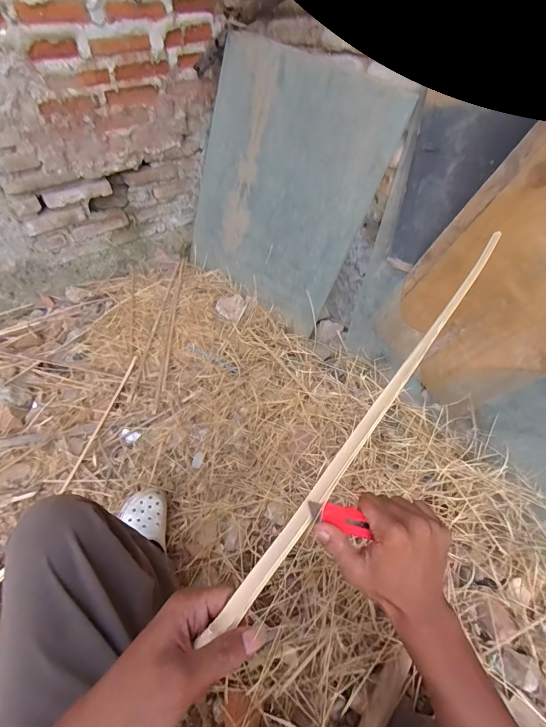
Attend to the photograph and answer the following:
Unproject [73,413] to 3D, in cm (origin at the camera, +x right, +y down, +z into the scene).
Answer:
(-56.8, 14.2, 103.6)

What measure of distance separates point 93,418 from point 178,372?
271mm

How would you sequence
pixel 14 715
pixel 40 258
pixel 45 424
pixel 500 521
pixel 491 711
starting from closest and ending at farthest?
pixel 491 711 < pixel 14 715 < pixel 500 521 < pixel 45 424 < pixel 40 258

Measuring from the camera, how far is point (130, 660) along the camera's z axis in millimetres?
253

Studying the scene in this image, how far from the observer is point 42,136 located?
111.1cm

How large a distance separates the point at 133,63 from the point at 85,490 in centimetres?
127.6

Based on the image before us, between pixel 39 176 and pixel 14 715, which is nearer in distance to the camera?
pixel 14 715

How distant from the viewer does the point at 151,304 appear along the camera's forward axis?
1.32 meters

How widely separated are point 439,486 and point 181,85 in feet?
4.91

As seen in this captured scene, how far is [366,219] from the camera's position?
1068mm

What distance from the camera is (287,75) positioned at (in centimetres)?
102.7

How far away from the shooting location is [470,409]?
95.9 centimetres

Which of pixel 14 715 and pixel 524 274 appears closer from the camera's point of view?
pixel 14 715

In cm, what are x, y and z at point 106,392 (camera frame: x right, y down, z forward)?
(-49.9, 8.6, 109.0)

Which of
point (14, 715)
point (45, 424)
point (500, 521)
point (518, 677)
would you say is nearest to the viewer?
point (14, 715)

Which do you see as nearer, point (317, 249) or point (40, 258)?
point (317, 249)

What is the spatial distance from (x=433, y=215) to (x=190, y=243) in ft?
3.36

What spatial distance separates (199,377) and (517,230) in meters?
0.88

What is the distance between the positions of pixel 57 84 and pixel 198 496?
1240 mm

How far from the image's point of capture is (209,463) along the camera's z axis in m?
0.95

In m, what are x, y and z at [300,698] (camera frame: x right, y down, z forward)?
(0.052, 0.622, 0.676)

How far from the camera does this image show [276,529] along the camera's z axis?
34.37 inches

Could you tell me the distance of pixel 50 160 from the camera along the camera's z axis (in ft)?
3.80
